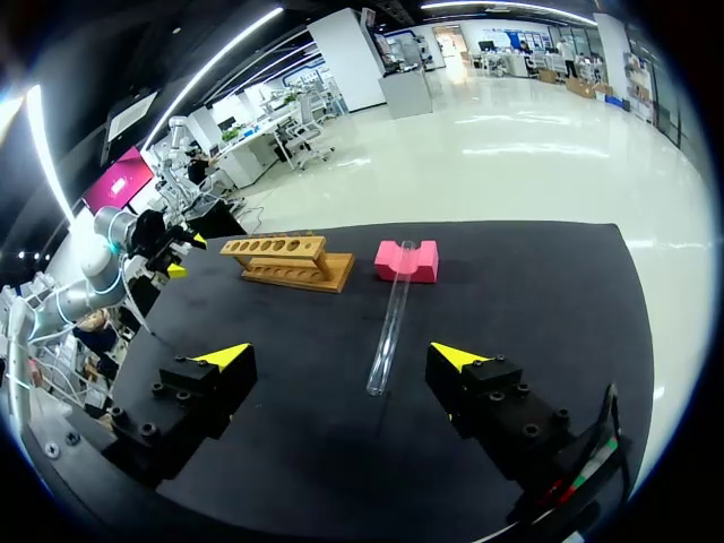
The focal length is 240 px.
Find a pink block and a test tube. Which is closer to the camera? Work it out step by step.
Pink block: at (423, 260), depth ≈ 29.1 cm
Test tube: at (401, 285), depth ≈ 32.2 cm
Comparison: 29.1 < 32.2
Closer: pink block
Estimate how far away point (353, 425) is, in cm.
21.9
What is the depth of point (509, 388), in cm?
6.6
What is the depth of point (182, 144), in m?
2.065
